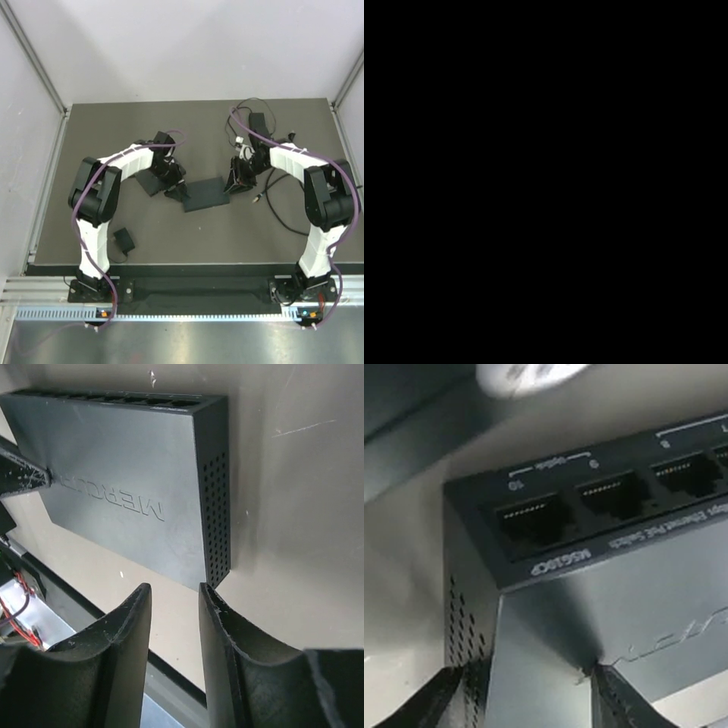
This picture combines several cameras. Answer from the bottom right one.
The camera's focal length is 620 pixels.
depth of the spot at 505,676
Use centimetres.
12.6 cm
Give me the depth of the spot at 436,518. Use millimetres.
118 mm
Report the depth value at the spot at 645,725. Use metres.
0.101 m
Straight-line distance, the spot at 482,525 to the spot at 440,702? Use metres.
0.034 m
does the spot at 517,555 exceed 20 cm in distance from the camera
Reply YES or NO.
NO
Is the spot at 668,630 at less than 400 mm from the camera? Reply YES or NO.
YES
